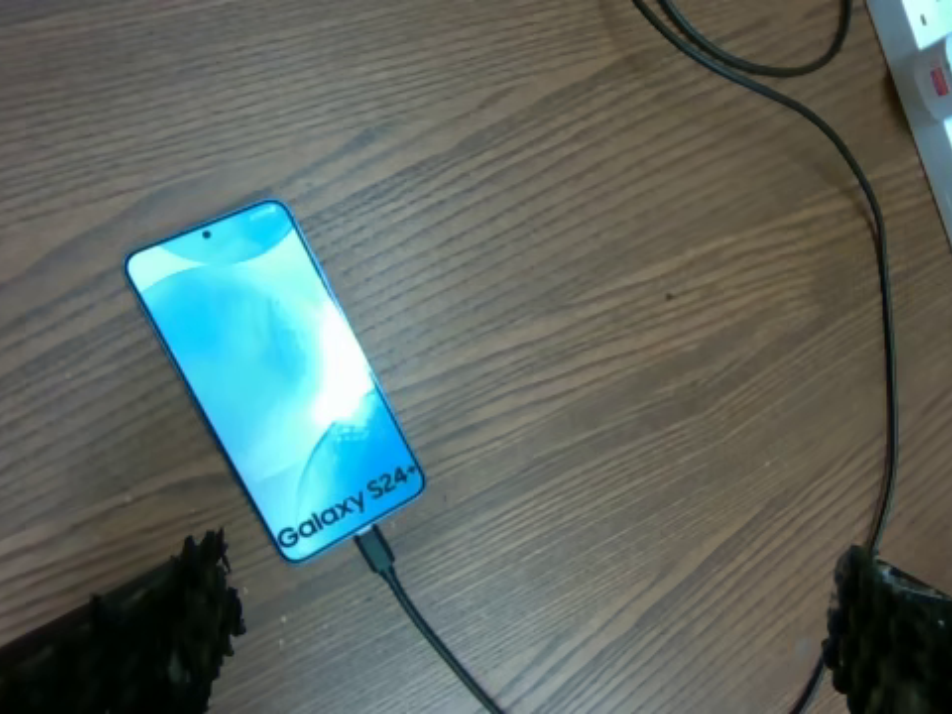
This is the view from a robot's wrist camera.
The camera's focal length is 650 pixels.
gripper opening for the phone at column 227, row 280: 2.9 inches
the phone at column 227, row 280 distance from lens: 11.4 inches
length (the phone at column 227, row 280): 6.1 inches
